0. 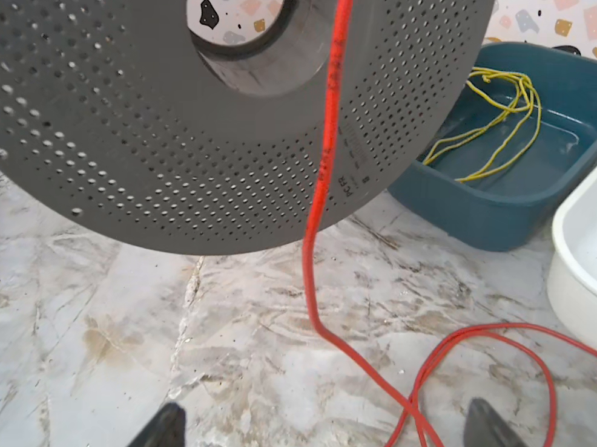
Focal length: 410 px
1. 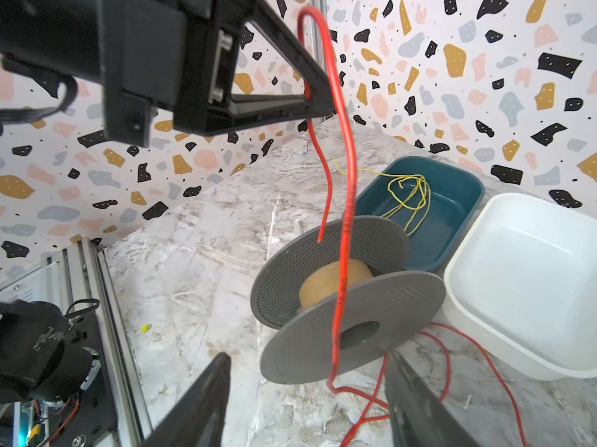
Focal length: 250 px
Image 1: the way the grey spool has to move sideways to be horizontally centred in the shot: left.
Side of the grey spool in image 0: left.
